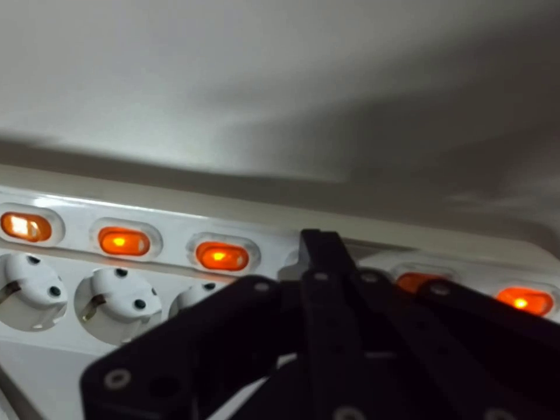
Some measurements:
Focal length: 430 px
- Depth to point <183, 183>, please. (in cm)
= 20.8
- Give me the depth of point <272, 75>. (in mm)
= 192
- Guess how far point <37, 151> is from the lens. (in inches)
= 7.9
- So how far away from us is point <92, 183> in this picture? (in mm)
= 193
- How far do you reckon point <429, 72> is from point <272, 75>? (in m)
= 0.069
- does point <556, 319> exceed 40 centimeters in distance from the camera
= no
